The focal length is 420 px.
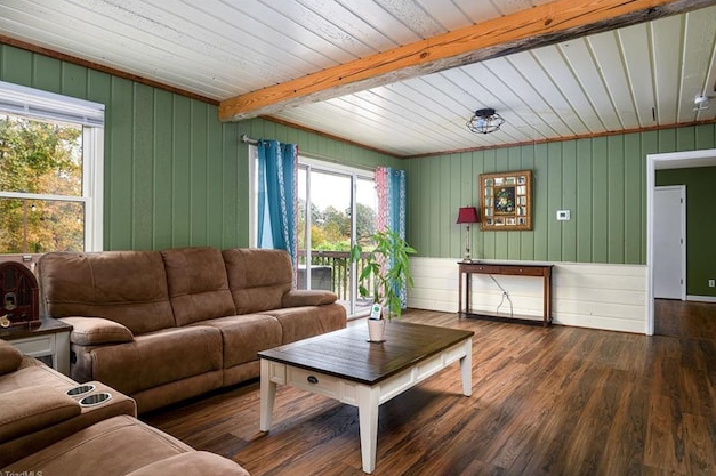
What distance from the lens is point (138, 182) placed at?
11.3 feet

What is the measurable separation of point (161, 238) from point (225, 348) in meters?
1.23

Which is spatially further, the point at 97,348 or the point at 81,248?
the point at 81,248

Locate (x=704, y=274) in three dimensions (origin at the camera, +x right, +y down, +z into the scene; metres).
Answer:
(6.02, 0.64, 7.26)

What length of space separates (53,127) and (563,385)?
433 cm

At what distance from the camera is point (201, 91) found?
3771 mm

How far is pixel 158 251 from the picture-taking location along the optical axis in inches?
134

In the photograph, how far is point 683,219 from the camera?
7.38 meters

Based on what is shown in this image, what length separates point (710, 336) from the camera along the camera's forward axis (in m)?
4.82

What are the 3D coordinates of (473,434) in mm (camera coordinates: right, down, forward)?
(677, 1153, 2457)

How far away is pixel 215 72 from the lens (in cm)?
331

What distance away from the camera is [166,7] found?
234cm

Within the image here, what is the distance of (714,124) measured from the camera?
4622 millimetres

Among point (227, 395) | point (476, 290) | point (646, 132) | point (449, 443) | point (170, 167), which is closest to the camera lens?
point (449, 443)

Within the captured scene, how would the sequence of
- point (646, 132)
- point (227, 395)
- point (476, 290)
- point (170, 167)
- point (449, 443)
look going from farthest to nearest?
1. point (476, 290)
2. point (646, 132)
3. point (170, 167)
4. point (227, 395)
5. point (449, 443)

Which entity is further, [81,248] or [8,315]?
[81,248]

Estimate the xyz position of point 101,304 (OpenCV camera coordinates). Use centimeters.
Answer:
(-180, 46, 295)

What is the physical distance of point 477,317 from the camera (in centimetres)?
595

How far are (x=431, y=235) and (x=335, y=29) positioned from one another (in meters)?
4.45

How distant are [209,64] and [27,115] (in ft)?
4.15

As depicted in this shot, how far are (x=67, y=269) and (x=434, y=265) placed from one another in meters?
4.93

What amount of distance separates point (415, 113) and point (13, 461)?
406cm

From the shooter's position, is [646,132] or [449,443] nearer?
[449,443]
